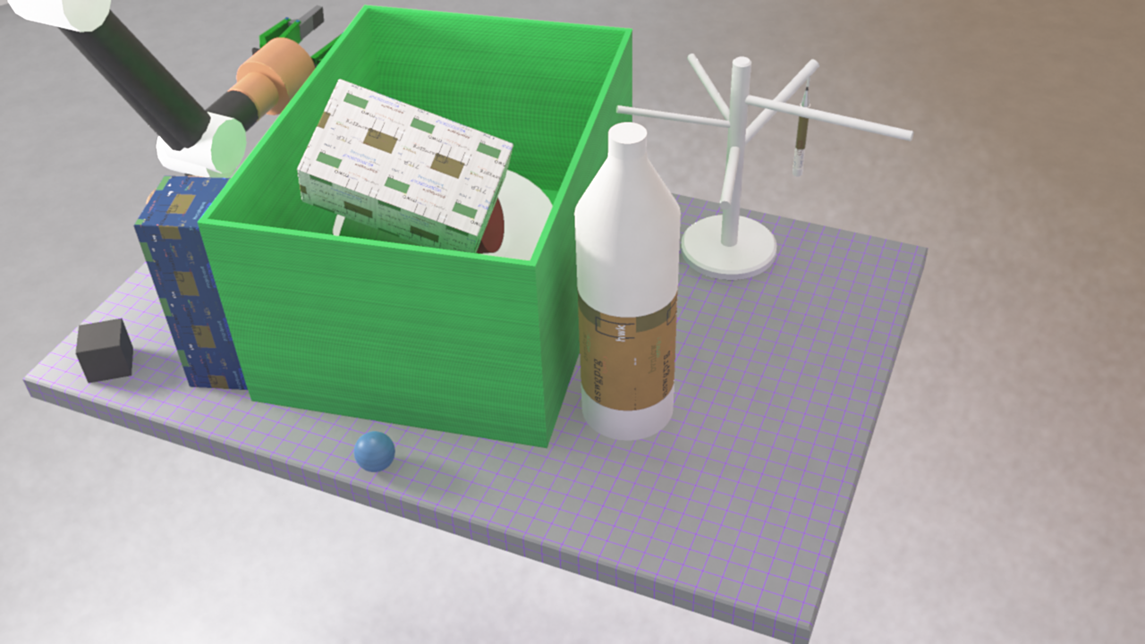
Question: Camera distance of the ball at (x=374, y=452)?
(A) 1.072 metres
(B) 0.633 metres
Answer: A

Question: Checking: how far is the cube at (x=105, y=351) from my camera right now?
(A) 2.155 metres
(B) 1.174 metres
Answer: B

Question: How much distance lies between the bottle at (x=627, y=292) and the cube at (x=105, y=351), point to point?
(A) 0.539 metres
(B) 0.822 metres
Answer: A

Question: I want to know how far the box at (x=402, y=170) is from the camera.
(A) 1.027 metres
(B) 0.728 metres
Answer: A

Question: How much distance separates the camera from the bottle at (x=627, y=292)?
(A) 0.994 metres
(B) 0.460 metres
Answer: A

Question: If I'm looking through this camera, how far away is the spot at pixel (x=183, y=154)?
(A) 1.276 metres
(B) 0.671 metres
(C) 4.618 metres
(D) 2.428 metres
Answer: A

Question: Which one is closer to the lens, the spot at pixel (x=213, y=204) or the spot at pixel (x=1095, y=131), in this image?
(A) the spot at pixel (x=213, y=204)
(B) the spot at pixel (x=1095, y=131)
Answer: A

